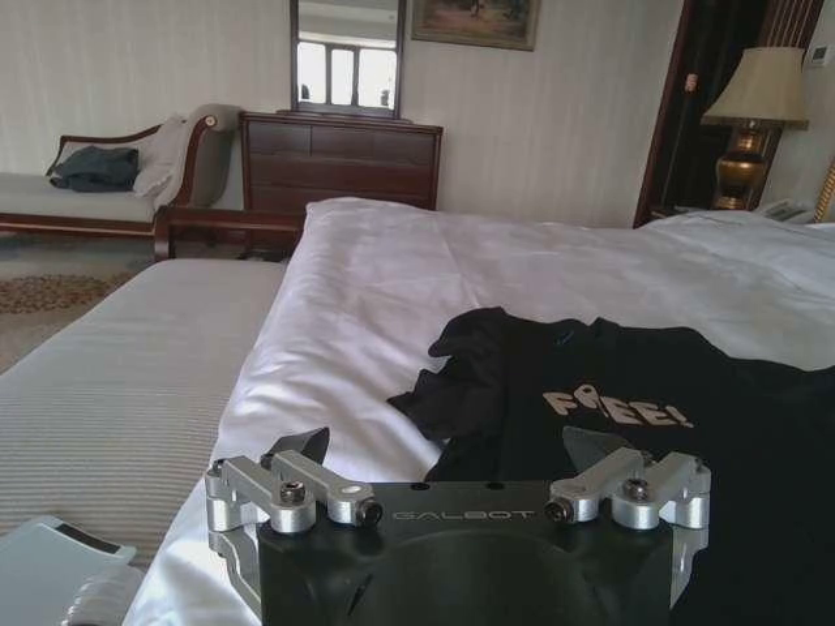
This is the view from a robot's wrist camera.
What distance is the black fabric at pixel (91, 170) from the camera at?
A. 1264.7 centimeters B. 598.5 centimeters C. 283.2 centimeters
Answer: C
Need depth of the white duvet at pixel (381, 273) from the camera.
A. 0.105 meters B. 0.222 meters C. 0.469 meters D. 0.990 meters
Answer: D
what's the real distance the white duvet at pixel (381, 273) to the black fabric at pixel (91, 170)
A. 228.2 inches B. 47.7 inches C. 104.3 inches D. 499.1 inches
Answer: C
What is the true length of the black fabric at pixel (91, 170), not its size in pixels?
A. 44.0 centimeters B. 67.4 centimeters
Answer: A
